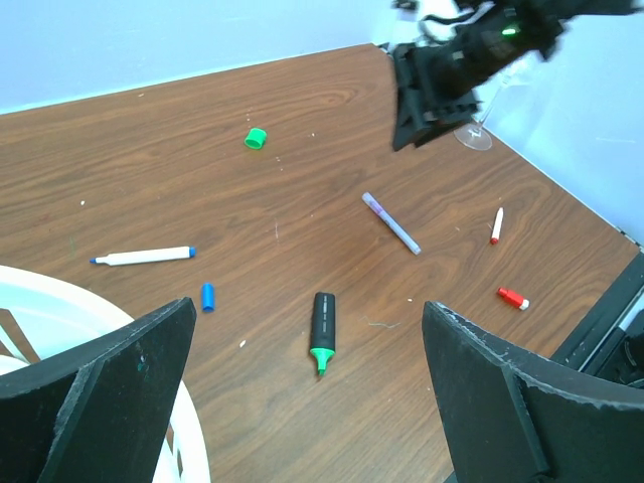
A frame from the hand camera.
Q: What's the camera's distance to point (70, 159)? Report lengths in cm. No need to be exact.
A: About 52 centimetres.
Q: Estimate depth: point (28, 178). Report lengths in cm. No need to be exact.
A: About 49 centimetres.
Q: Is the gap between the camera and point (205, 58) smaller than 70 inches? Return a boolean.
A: True
